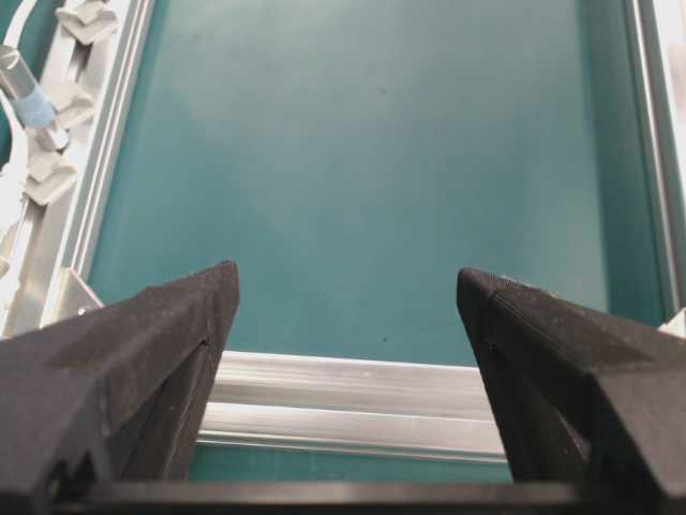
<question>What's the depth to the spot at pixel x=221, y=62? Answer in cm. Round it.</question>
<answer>33 cm, roughly.</answer>
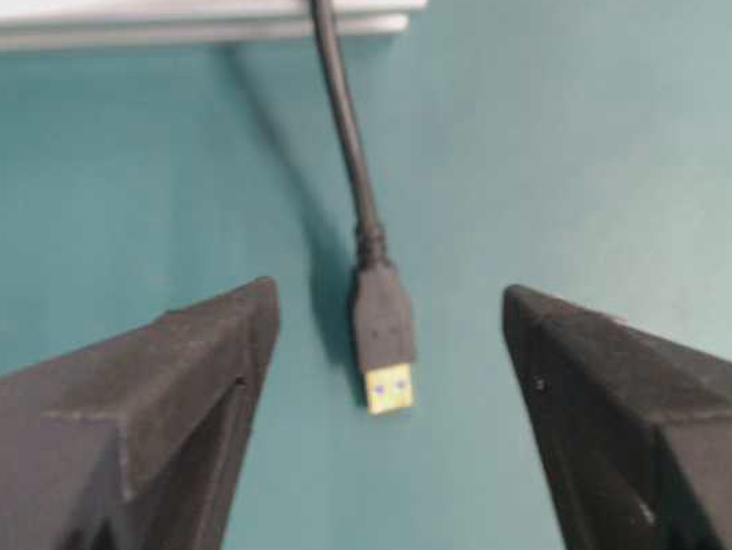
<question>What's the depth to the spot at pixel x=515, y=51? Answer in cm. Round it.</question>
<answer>25 cm, roughly.</answer>
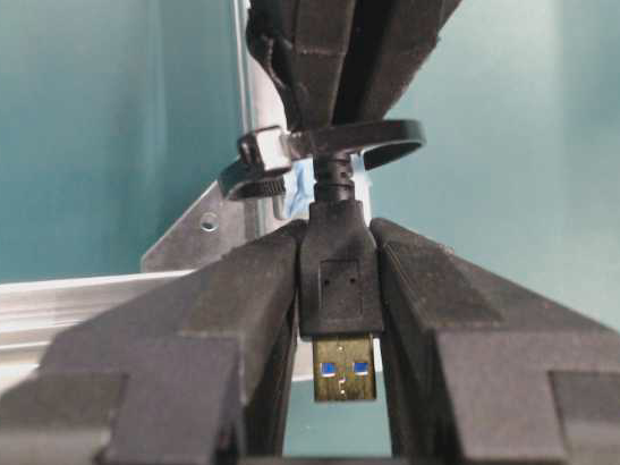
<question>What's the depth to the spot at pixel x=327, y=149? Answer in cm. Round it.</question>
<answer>12 cm, roughly.</answer>
